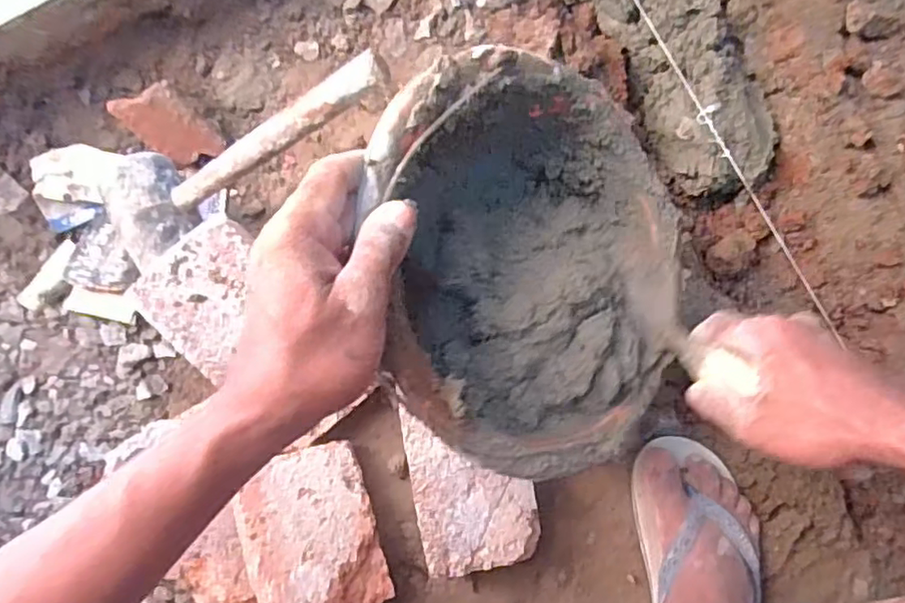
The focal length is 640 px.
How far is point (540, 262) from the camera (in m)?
0.36
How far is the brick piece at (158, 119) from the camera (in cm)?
58.2
